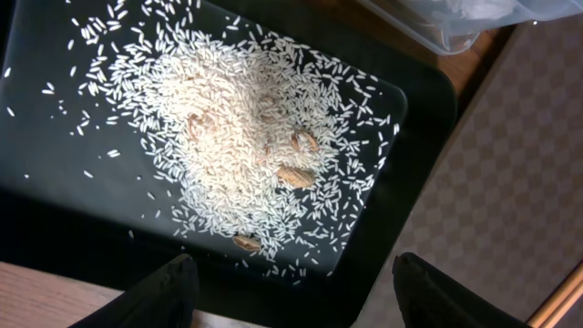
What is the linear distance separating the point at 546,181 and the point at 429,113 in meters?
0.13

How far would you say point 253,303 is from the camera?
202 millimetres

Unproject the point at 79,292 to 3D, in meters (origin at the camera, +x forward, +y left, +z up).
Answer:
(0.215, 0.158, -0.094)

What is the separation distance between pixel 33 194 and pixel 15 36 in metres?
0.10

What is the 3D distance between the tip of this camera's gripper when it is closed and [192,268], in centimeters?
3.2

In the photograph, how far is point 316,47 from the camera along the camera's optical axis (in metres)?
0.19

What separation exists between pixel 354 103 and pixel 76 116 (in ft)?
0.58

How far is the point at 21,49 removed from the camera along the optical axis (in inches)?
6.71

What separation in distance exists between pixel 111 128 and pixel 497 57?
26.5 centimetres

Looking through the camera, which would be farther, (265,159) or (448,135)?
(265,159)

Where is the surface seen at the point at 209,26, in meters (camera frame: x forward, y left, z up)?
(0.179, 0.051, 0.083)

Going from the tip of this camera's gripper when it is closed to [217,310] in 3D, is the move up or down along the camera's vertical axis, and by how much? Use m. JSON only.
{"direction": "down", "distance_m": 0.058}

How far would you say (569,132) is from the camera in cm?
22.6

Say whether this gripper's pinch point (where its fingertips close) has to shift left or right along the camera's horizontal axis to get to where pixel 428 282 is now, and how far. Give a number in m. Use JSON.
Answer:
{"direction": "right", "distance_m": 0.033}

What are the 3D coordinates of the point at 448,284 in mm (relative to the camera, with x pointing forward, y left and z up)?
(68, -36, -28)

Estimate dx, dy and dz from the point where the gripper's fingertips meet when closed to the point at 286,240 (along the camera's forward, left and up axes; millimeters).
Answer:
(124, 5, -23)

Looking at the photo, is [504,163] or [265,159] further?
[504,163]

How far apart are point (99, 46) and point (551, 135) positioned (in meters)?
0.32

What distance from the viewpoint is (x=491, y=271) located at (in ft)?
0.81

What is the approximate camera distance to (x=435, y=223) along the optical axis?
0.23 meters

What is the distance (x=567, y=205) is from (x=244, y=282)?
269 millimetres

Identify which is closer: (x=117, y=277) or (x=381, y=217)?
(x=117, y=277)

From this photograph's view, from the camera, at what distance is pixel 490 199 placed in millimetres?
232

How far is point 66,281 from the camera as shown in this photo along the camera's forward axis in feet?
0.70

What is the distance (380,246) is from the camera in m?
0.20
